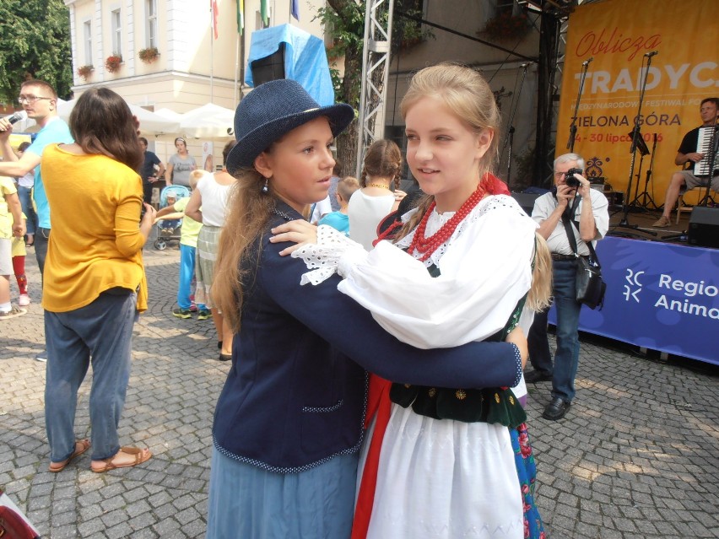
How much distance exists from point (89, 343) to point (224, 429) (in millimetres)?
1684

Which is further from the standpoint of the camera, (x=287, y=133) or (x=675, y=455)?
(x=675, y=455)

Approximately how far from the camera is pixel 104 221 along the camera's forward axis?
2.44 metres

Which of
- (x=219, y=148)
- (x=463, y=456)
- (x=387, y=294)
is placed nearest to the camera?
(x=387, y=294)

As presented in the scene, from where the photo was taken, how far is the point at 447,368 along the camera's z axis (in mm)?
987

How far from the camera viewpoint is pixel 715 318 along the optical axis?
4.30m

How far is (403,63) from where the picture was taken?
11.5 metres

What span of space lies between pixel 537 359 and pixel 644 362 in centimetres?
135

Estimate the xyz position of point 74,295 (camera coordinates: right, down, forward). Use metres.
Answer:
(-1.43, 0.13, 2.47)

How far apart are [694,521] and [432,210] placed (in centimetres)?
234

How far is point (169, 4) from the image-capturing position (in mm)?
16125

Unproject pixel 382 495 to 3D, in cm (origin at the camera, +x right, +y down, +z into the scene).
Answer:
(6, 55, 120)

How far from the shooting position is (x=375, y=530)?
121 centimetres

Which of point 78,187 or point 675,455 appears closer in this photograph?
point 78,187

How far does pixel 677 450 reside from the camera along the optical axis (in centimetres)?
320

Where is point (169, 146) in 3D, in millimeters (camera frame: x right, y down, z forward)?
(-7100, -4597, 18406)

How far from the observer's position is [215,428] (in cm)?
132

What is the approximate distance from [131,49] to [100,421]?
19308 millimetres

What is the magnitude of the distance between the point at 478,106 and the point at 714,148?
7.00 metres

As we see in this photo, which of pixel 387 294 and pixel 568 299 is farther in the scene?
pixel 568 299

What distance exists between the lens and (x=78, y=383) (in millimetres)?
2650

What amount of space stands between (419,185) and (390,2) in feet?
17.2

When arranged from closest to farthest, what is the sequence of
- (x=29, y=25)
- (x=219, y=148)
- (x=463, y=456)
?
(x=463, y=456) < (x=219, y=148) < (x=29, y=25)
